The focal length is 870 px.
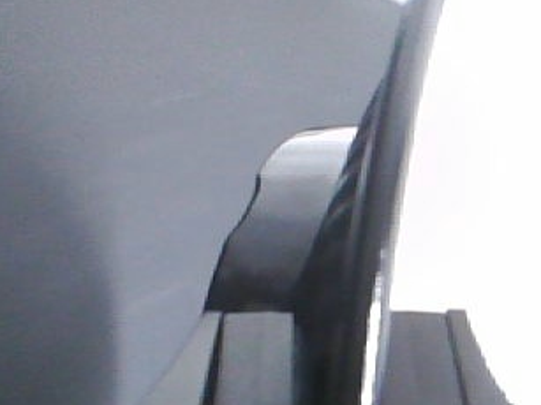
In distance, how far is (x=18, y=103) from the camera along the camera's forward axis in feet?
0.924

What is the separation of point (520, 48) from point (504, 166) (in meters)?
0.032

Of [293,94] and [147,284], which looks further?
[293,94]

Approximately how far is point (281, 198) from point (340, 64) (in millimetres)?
277

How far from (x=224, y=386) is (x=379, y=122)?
3.5cm

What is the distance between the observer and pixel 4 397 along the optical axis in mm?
264

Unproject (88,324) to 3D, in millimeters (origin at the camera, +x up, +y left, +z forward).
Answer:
(-38, 56, 277)

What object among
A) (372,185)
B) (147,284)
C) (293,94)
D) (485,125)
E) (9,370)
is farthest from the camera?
(293,94)

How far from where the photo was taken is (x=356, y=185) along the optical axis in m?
0.102

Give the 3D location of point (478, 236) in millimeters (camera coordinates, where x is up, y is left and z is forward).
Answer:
(-9, -54, 221)

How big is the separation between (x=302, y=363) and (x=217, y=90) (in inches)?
10.57

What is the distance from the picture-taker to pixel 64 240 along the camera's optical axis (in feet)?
0.921

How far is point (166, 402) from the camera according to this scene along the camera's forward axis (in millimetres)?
86

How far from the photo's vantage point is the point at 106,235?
294mm

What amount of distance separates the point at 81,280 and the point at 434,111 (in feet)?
0.447

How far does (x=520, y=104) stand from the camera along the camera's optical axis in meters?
0.229

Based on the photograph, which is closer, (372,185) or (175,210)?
(372,185)

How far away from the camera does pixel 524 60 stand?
0.224 m

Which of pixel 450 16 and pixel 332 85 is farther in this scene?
pixel 332 85

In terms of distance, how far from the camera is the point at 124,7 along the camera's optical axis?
326mm

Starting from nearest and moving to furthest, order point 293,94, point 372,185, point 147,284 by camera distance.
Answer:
point 372,185, point 147,284, point 293,94

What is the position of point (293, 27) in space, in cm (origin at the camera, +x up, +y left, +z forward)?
(8.0, -1.1, 39.2)

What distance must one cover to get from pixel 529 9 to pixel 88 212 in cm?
15.6
